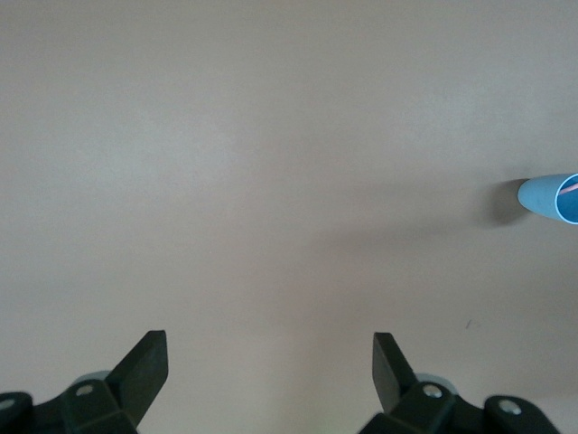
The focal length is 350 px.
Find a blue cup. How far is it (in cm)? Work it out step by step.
Pixel: (538, 193)
Edges: (547, 175), (547, 216)
Size in pixels = 216 - 175 = 41 px
Actual size: about 6.6 cm
Depth = focal length * actual size / size in pixels = 350 * 6.6 / 41 = 56.3 cm
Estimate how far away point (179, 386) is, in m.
0.656
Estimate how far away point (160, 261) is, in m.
0.618
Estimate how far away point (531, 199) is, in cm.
57.5
